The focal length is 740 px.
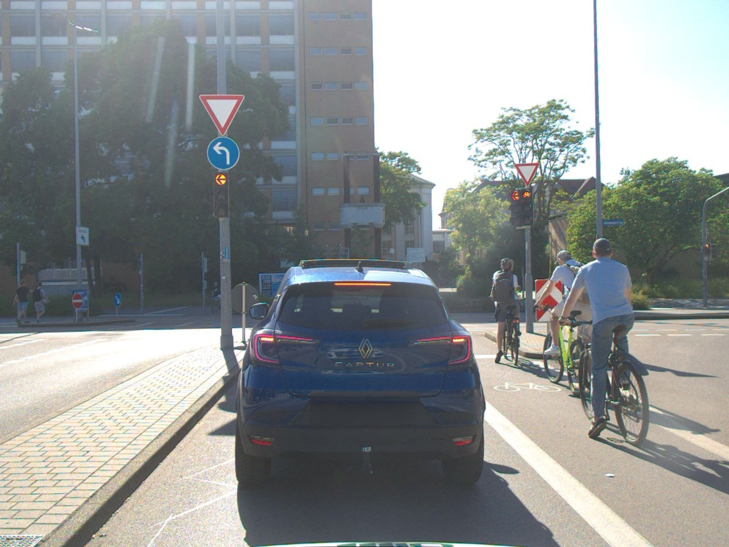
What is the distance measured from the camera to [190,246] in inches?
1981

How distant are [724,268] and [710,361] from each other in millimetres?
42313

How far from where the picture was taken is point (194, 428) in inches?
280

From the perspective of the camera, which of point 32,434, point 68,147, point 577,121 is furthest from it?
point 577,121

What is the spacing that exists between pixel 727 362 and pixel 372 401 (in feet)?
31.8

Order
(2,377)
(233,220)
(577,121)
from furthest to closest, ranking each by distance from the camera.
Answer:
(577,121)
(233,220)
(2,377)

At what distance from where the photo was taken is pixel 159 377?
32.7 ft

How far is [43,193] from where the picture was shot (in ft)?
161

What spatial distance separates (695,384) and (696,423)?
2820 mm

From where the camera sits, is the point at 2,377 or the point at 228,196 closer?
the point at 2,377

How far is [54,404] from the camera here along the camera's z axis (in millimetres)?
8599

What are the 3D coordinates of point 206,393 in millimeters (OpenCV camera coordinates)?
(-1844, 1331, 8561)

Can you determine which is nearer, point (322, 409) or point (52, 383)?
point (322, 409)

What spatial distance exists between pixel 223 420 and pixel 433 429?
3346 millimetres

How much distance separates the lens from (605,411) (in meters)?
6.99

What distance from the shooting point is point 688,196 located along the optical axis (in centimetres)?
4327

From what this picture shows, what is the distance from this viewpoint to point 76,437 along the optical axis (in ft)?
20.0

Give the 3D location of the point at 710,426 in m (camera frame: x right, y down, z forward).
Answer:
(3.52, 1.48, 7.53)

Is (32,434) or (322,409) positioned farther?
(32,434)

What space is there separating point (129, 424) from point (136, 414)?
556 millimetres

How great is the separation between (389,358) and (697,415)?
4.87 metres

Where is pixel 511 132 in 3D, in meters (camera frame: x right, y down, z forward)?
(13.90, -12.68, 69.54)

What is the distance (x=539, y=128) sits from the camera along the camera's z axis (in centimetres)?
6504
